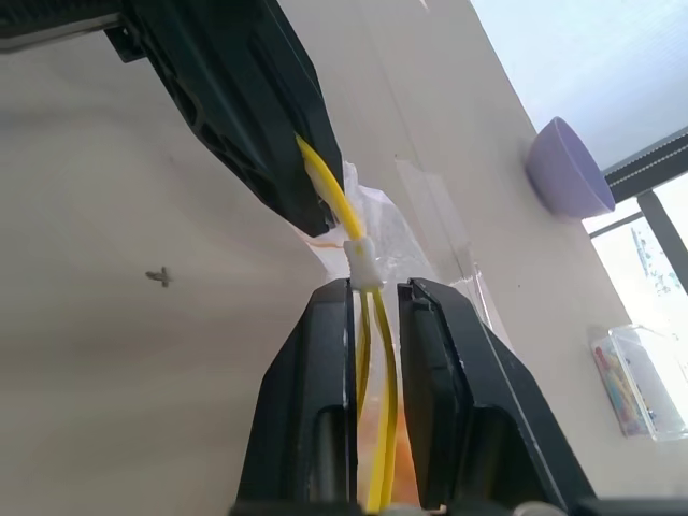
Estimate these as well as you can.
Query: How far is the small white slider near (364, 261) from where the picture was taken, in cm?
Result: about 9.6cm
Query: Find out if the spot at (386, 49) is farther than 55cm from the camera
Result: no
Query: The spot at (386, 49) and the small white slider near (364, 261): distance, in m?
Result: about 0.346m
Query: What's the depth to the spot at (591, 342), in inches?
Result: about 16.5in
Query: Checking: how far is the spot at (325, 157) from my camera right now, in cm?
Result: about 11.0cm
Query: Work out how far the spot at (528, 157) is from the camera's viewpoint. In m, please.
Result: about 0.522m
